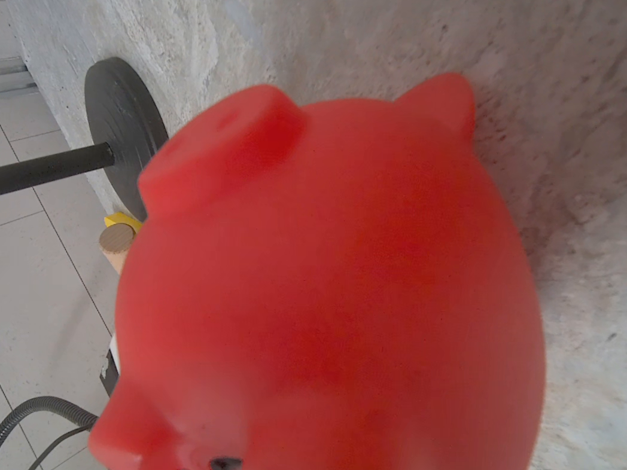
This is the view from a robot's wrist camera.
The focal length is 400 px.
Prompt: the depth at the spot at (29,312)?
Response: 48.5 cm

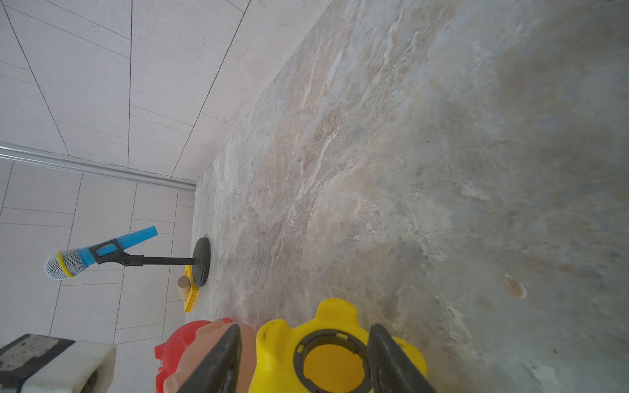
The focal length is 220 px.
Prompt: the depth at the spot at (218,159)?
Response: 60.4 cm

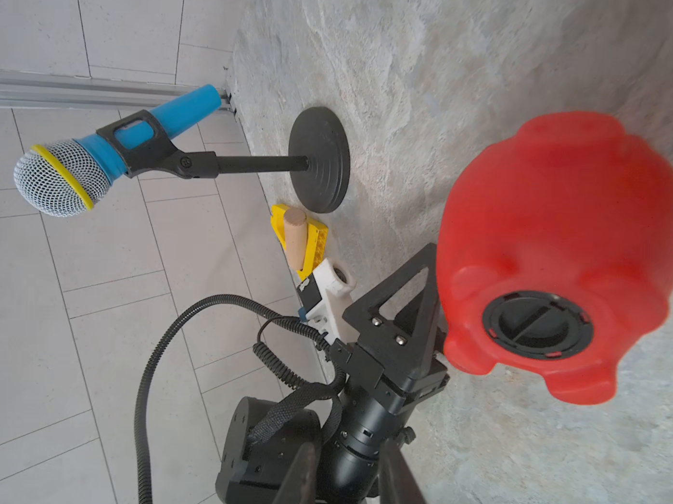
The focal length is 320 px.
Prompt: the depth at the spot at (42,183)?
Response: 25.3 cm

